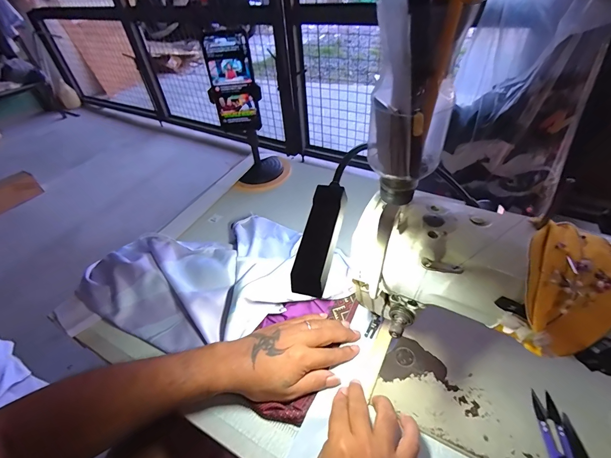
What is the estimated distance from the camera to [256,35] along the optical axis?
1.663 m

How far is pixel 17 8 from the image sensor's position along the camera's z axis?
191.9 centimetres

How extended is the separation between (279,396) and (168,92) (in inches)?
108.09

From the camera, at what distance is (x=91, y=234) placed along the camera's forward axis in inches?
72.12

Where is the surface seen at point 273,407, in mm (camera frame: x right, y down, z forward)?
(-36, 201, 350)

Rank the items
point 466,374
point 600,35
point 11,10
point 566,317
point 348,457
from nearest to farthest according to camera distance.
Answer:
point 566,317
point 348,457
point 466,374
point 600,35
point 11,10

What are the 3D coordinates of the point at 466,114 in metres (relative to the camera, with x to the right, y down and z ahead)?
(0.657, -0.470, 1.272)

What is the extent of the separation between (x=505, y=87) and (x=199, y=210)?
123.9 cm

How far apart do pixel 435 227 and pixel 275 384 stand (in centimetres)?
23.8

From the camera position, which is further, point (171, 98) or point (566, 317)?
point (171, 98)

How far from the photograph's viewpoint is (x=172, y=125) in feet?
8.189

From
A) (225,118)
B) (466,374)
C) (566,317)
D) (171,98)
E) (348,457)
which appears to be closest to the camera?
(566,317)

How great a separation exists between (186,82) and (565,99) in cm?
230.8

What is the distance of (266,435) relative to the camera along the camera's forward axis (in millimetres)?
344

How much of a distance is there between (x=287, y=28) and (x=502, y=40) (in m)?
1.030

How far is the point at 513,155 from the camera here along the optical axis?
4.121ft

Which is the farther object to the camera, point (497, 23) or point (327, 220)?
point (497, 23)

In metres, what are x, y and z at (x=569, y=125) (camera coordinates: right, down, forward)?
(1.006, -0.394, 1.186)

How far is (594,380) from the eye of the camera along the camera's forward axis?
1.163ft

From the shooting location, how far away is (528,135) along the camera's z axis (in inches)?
47.68

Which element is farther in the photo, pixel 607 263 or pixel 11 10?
pixel 11 10

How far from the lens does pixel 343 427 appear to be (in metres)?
0.300

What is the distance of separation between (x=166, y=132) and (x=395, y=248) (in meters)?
2.656
